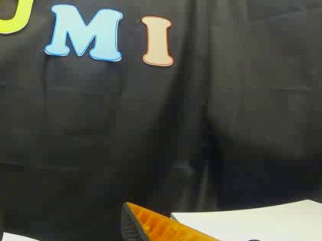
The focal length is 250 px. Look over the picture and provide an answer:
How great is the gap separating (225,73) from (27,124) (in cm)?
100.7

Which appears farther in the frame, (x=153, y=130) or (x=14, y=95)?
(x=153, y=130)

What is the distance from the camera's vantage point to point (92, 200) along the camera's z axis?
1168 millimetres

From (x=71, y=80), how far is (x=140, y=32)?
45.6cm

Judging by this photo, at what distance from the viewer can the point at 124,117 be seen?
1.190m

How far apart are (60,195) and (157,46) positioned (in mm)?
978

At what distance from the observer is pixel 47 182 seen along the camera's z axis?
3.469ft

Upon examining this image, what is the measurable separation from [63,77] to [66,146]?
1.187 feet

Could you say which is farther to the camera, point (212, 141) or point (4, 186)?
point (212, 141)

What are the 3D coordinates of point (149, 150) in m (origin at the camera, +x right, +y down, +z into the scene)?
(-0.053, 0.172, 1.261)

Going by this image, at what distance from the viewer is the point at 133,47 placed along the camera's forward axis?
1.192 metres

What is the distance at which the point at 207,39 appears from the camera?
4.408 ft

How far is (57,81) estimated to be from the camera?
3.416 feet

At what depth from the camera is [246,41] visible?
1184 millimetres

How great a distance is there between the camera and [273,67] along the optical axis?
1.059m

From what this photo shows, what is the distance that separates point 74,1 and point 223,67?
0.845 metres

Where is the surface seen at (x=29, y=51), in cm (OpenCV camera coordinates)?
(-57.3, -35.9, 97.6)

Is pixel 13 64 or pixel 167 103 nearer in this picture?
pixel 13 64

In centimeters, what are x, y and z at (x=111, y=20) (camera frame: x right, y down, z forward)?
(-21.3, -56.4, 113.6)

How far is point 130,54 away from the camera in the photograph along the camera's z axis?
1186mm

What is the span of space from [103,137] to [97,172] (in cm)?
20.0
